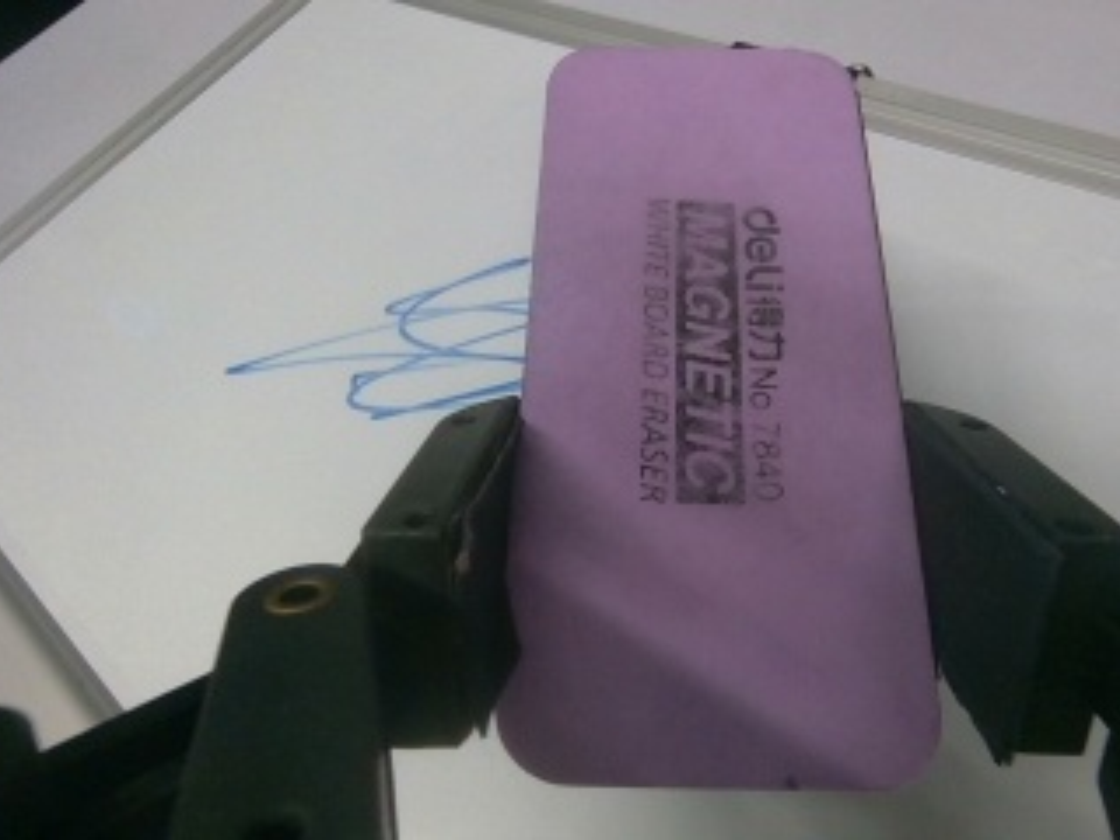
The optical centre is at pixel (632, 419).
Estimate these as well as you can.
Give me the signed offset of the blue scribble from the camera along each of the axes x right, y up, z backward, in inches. (-2.1, 0.6, -8.2)
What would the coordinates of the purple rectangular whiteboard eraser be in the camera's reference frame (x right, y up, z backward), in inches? (0.4, -1.1, -3.3)
